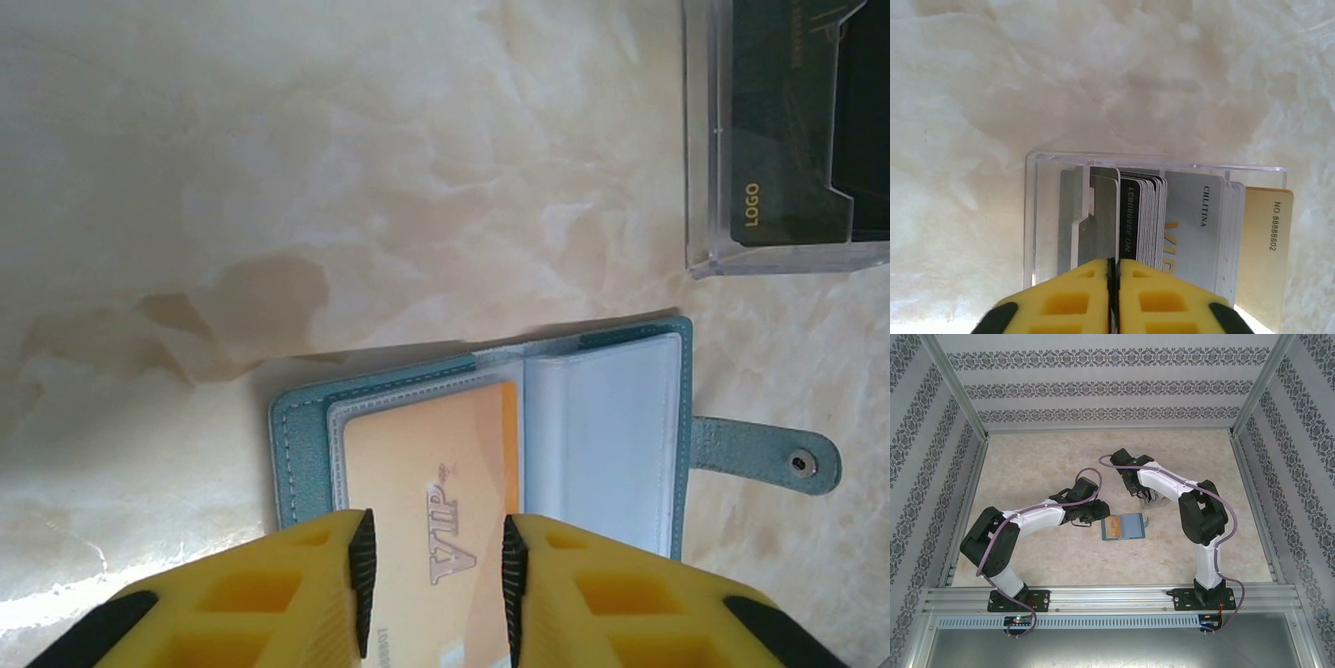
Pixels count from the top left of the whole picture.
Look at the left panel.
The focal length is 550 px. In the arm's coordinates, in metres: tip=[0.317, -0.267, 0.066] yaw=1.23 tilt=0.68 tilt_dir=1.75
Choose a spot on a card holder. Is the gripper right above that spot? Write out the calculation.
Card holder: pixel (612, 418)
Where the gripper would land: (336, 463)
Gap right in the image: about 0.092 m
Gap up in the image: about -0.002 m
Image right, in the arm's axes = (cos(yaw), sin(yaw)) = (cos(1.23), sin(1.23)) = (0.334, 0.942)
Image up, in the arm's axes = (-sin(yaw), cos(yaw)) = (-0.942, 0.334)
Move = gap right * image right + gap up * image up = 0.092 * (0.334, 0.942) + (-0.002) * (-0.942, 0.334) = (0.033, 0.086) m
New position = tip + move = (0.317, -0.267) + (0.033, 0.086) = (0.350, -0.181) m
Length of the move = sqrt(0.033^2 + 0.086^2) = 0.092 m
Lined up (within 0.02 m)? 0.092 >= 0.02, so no
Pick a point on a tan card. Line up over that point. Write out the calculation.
Tan card: pixel (433, 460)
Where the gripper would land: (336, 463)
Gap right in the image: about 0.026 m
Gap up in the image: about -0.004 m
Image right, in the arm's axes = (cos(yaw), sin(yaw)) = (cos(1.23), sin(1.23)) = (0.334, 0.942)
Image up, in the arm's axes = (-sin(yaw), cos(yaw)) = (-0.942, 0.334)
Move = gap right * image right + gap up * image up = 0.026 * (0.334, 0.942) + (-0.004) * (-0.942, 0.334) = (0.012, 0.023) m
New position = tip + move = (0.317, -0.267) + (0.012, 0.023) = (0.329, -0.244) m
Length of the move = sqrt(0.012^2 + 0.023^2) = 0.026 m
Already lined up (within 0.02 m)? 0.026 >= 0.02, so no
